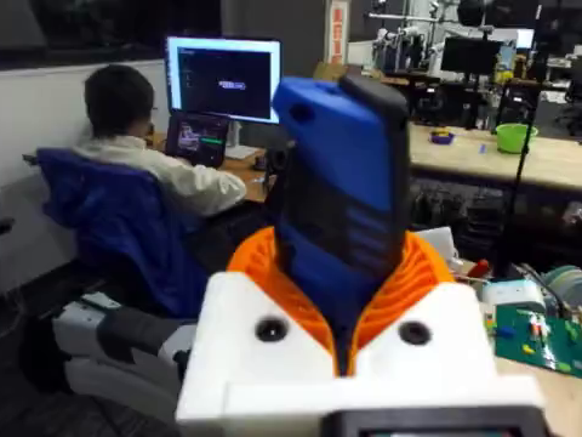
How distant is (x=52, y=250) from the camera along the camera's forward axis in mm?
2546

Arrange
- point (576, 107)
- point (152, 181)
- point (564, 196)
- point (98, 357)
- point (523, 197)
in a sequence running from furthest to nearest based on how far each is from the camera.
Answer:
point (576, 107), point (523, 197), point (564, 196), point (152, 181), point (98, 357)

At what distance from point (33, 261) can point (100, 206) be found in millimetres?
1229

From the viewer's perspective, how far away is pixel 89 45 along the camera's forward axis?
2559 mm

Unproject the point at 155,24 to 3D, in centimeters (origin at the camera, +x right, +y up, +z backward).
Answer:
(-87.4, 126.1, -294.8)

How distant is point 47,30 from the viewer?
234.6 centimetres

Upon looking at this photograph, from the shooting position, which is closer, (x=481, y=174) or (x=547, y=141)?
(x=481, y=174)

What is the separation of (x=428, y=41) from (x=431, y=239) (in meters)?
3.989

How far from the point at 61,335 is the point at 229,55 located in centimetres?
168.6

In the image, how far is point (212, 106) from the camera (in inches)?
84.20

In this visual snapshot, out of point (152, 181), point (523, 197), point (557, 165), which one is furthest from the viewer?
point (523, 197)

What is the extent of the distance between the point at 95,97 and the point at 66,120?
1.074 m

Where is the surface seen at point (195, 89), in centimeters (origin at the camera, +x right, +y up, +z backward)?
(-44.7, 61.4, -213.8)

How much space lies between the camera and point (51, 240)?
2536mm

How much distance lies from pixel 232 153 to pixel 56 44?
111.2 centimetres

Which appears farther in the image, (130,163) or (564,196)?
(564,196)

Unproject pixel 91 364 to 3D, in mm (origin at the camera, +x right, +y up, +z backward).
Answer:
(-242, -179, -566)

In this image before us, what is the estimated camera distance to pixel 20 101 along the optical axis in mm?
2243

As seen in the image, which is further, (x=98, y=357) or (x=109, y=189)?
(x=109, y=189)

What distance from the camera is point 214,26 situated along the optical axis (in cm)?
343.6

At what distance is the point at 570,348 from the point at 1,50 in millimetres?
2537

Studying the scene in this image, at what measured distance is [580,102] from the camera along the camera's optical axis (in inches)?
223.66

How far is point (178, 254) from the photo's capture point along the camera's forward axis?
1635 mm
